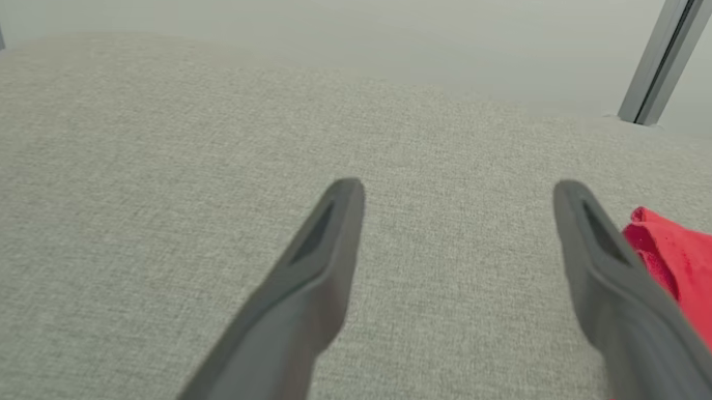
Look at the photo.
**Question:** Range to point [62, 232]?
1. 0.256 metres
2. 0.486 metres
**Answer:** 1.

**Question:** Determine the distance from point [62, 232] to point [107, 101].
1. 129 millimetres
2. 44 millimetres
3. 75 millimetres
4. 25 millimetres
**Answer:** 1.

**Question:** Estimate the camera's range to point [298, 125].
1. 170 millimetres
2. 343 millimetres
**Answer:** 2.

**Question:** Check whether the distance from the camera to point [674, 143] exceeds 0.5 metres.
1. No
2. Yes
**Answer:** 1.

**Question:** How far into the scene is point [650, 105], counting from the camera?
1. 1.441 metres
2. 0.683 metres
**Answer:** 2.

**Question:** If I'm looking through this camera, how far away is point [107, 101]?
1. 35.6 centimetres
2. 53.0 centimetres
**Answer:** 1.

